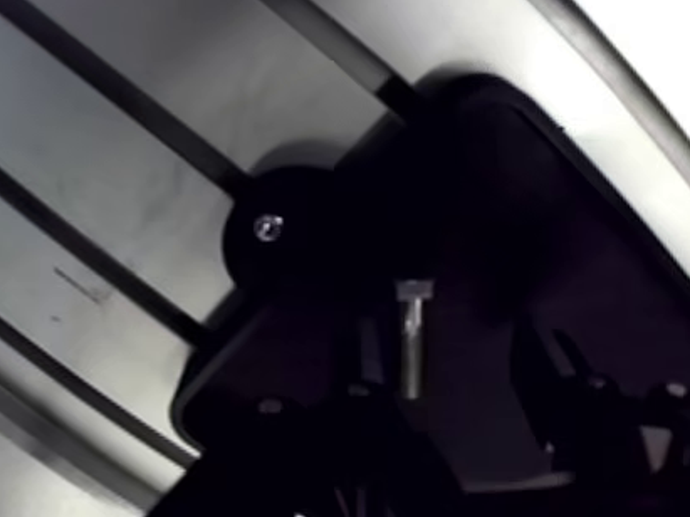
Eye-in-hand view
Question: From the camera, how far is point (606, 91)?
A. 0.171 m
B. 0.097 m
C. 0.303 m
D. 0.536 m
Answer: A.

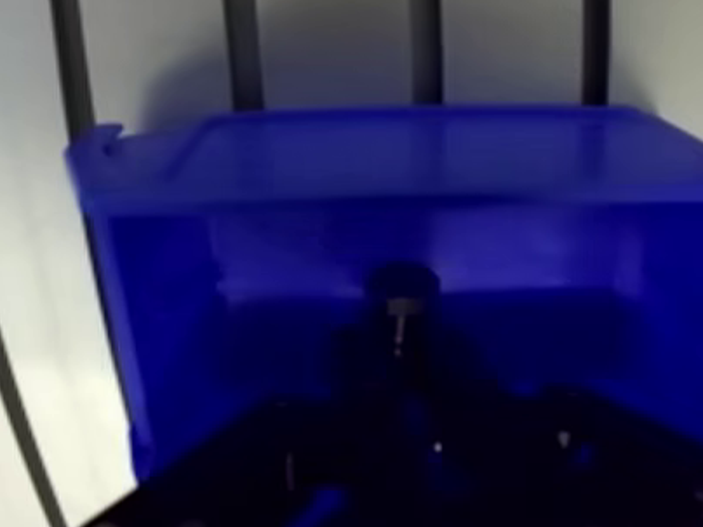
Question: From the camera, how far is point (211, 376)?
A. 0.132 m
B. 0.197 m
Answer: B.

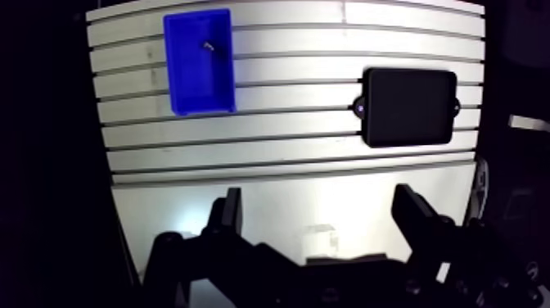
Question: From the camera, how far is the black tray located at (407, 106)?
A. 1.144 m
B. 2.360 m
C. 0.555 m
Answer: C.

